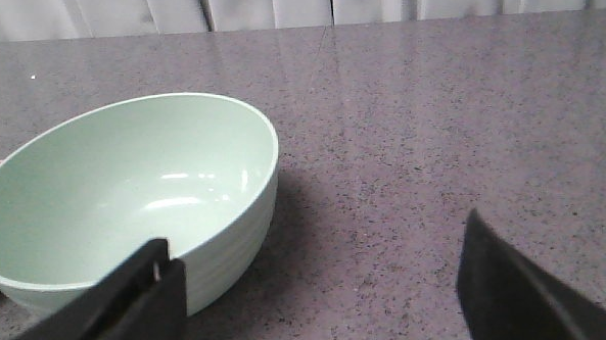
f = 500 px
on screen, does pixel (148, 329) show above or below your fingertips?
below
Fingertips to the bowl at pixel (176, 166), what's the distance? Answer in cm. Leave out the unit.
33.2
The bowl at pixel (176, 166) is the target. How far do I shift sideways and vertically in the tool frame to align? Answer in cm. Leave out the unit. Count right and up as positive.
(-11.8, -10.7)
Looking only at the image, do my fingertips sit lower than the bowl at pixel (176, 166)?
yes
